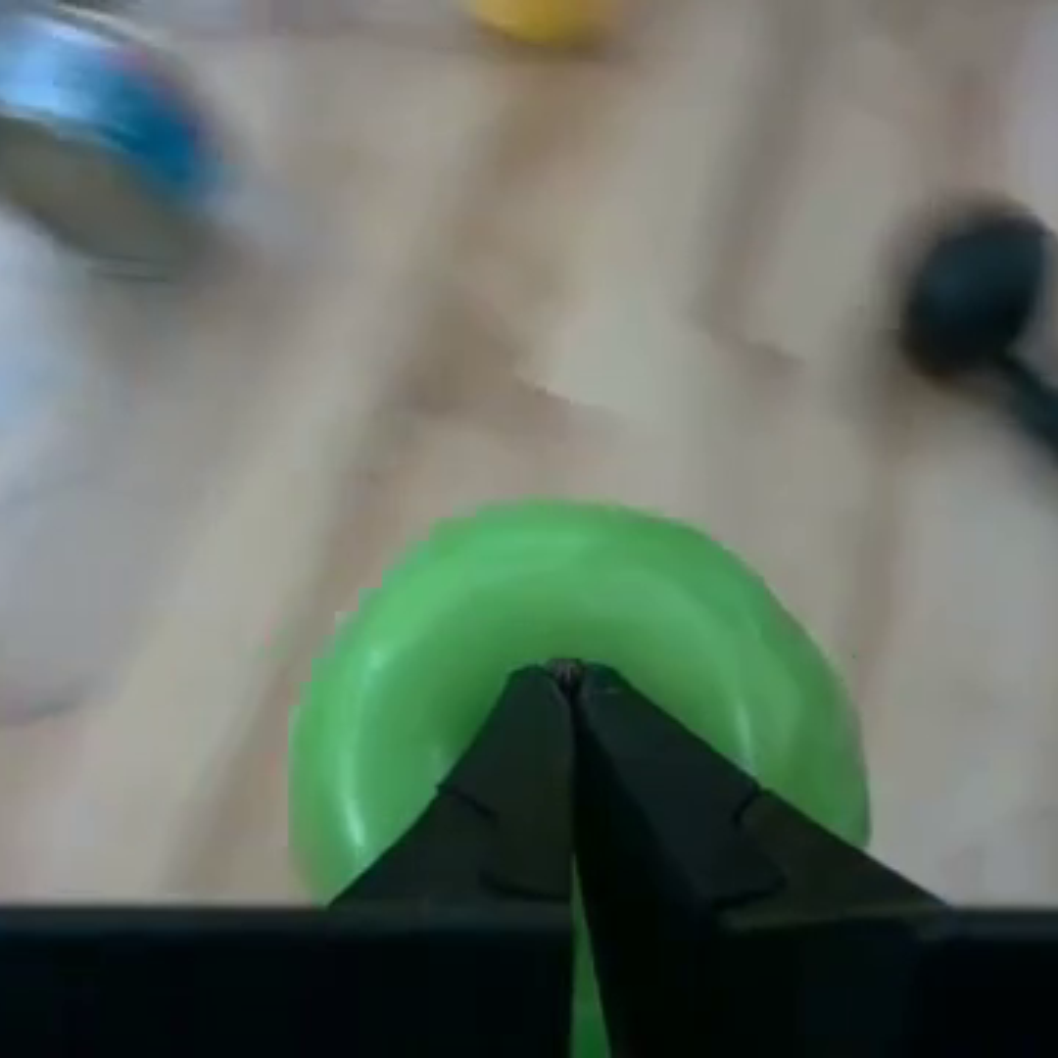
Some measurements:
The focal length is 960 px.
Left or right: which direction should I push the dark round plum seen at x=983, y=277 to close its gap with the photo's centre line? left
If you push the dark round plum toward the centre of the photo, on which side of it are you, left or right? right
